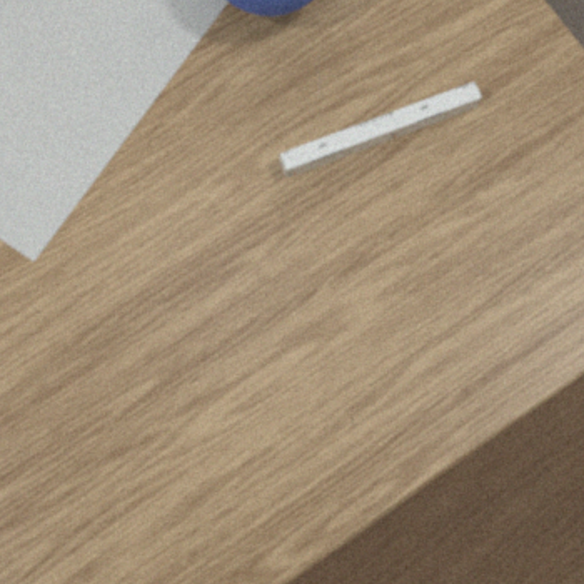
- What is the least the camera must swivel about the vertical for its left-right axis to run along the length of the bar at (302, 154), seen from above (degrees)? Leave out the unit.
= 22
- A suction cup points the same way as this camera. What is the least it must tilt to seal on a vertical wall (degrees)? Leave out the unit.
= 76
